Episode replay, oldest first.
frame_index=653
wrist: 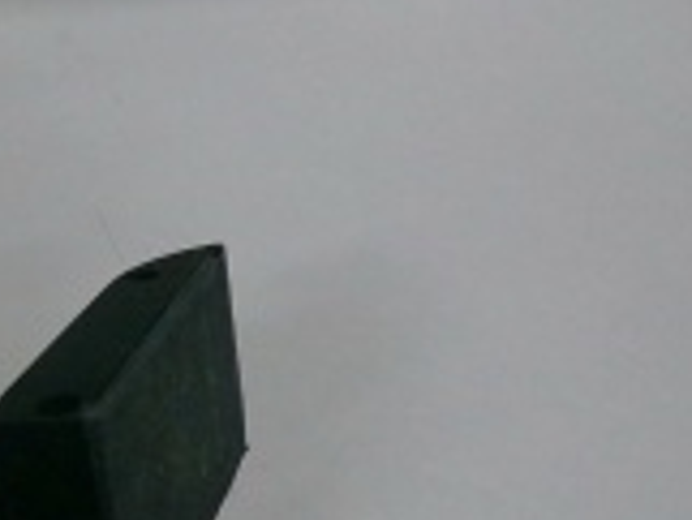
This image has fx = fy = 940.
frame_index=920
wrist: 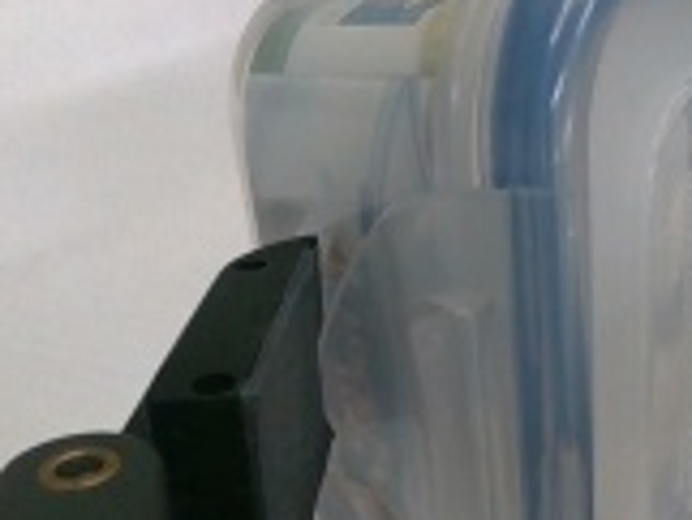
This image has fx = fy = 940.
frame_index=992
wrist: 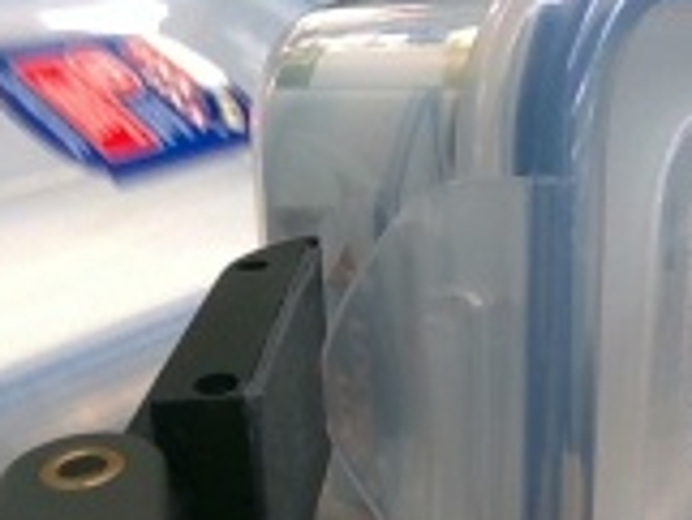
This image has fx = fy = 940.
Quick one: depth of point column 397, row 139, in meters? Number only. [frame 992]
0.117
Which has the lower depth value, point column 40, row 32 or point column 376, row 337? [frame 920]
point column 376, row 337
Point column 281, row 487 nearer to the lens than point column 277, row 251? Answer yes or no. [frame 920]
yes
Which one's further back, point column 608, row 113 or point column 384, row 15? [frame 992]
point column 384, row 15
